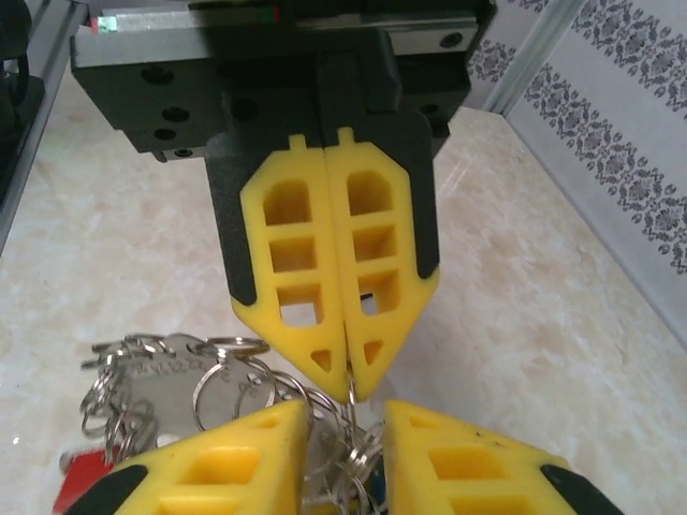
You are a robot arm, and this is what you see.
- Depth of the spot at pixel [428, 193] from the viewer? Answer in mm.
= 100
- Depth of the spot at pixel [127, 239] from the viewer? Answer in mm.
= 355
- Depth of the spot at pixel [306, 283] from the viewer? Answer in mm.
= 98
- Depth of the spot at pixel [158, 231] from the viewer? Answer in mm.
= 370
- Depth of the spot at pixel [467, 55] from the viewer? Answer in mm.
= 122
